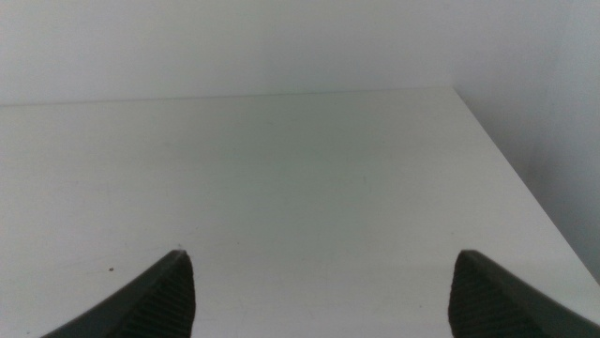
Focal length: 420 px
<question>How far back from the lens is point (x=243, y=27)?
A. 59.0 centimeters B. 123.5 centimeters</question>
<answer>A. 59.0 centimeters</answer>
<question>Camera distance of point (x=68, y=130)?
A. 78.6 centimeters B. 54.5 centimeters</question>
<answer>B. 54.5 centimeters</answer>
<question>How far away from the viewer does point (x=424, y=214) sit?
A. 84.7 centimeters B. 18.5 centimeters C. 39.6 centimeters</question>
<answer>C. 39.6 centimeters</answer>
